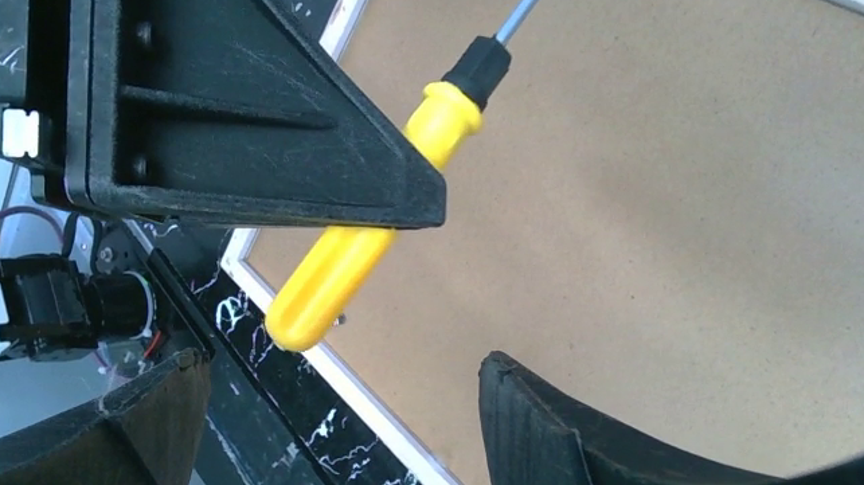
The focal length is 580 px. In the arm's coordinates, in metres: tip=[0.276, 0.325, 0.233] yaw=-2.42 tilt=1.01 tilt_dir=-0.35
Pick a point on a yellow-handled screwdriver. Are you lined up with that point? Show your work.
Yellow-handled screwdriver: pixel (328, 278)
Going straight down, the gripper lands at: (583, 314)
Error right in the picture ≈ -0.005 m
Error up in the picture ≈ 0.022 m
Picture right, in the arm's axes = (cos(yaw), sin(yaw)) = (cos(-2.42), sin(-2.42)) = (-0.751, -0.661)
Picture up, in the arm's axes = (-sin(yaw), cos(yaw)) = (0.661, -0.751)
Move = error right × picture right + error up × picture up = -0.005 × (-0.751, -0.661) + 0.022 × (0.661, -0.751) = (0.018, -0.013) m
New position = tip + move = (0.276, 0.325) + (0.018, -0.013) = (0.294, 0.312) m
Length of the move = √(0.018² + (-0.013)²) = 0.022 m
Lined up (within 0.02 m)? 0.022 ≥ 0.02, so no
